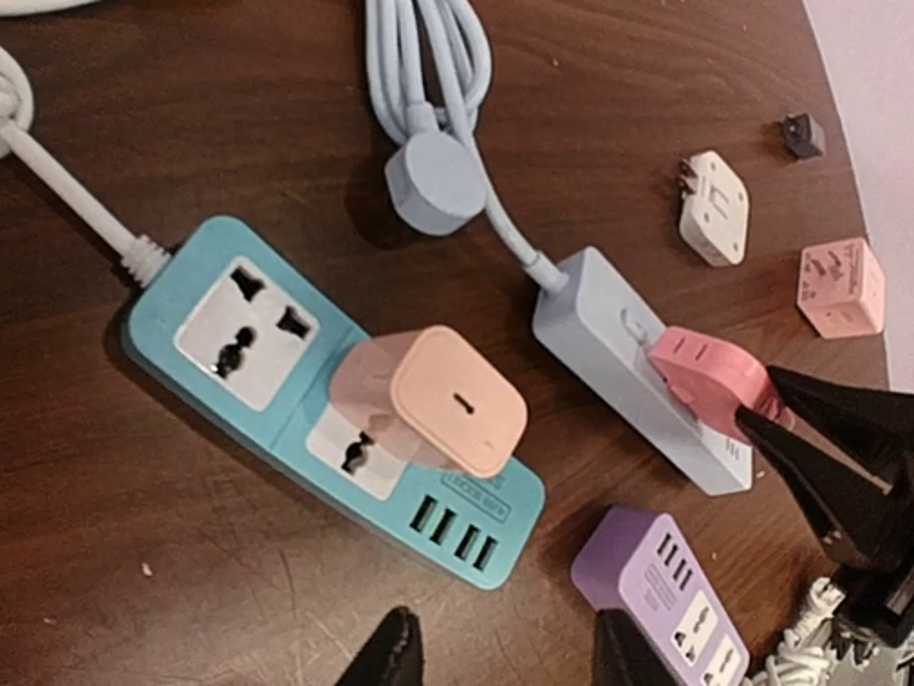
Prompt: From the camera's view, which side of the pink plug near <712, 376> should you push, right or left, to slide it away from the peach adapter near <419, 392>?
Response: Left

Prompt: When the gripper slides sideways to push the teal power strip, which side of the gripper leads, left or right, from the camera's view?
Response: Left

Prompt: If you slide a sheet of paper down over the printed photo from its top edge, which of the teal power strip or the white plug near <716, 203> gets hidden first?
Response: The white plug

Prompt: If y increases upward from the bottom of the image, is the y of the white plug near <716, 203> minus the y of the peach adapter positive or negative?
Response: Positive

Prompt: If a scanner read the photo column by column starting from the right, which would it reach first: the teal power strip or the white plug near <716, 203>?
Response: The white plug

